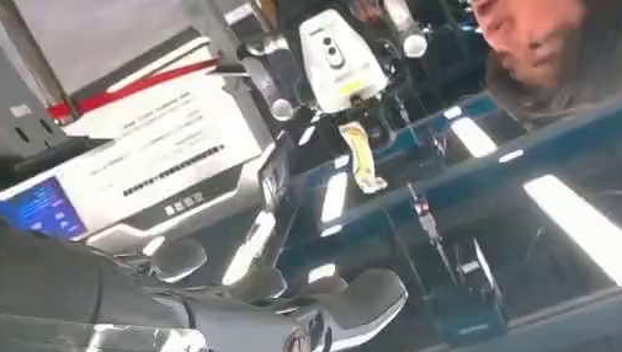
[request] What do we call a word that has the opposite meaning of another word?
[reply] A word with the opposite meaning is called an antonym.
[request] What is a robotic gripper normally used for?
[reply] Grasping and moving objects
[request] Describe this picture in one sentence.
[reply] A tilted, blurry view shows a dark robotic gripper near a glossy dark surface with bright light reflections, a white box-like device with a blue screen, and other equipment.
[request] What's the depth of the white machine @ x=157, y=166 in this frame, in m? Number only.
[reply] 6.89
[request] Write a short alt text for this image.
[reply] Robot gripper beside white equipment
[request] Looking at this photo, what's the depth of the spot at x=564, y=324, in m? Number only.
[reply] 2.40
